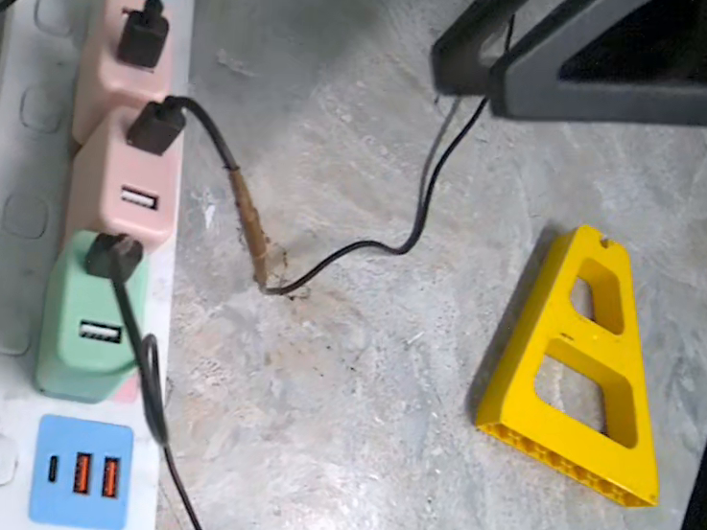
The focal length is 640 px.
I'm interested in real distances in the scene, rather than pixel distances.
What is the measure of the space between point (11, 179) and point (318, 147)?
0.163 meters

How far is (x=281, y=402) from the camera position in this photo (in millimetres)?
282

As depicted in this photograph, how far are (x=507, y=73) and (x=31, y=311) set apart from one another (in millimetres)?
155

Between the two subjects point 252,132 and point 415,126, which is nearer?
point 252,132

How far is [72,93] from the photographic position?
0.237 meters

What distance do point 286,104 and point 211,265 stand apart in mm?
93

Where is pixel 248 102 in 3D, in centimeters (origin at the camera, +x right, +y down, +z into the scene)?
(-5.2, -7.4, 32.1)

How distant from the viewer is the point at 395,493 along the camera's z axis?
0.301 metres

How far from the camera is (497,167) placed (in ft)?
1.323

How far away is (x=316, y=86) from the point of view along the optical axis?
0.349m

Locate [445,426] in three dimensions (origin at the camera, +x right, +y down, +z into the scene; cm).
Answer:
(3.8, 7.2, 32.9)

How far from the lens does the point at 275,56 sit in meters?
0.340

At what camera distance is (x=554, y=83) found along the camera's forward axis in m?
0.195

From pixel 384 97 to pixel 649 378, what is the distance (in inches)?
7.86

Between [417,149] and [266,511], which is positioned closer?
[266,511]

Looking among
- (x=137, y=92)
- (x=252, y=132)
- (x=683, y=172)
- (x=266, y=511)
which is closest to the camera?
(x=137, y=92)

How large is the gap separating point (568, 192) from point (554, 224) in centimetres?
2.4

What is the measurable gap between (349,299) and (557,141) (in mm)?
180

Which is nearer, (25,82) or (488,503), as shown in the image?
(25,82)

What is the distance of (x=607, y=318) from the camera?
40.4 centimetres

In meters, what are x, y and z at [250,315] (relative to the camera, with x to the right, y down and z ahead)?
(-0.046, 0.021, 0.286)

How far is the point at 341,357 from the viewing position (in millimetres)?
307

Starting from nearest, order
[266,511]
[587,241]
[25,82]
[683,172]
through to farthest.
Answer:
[25,82] → [266,511] → [587,241] → [683,172]
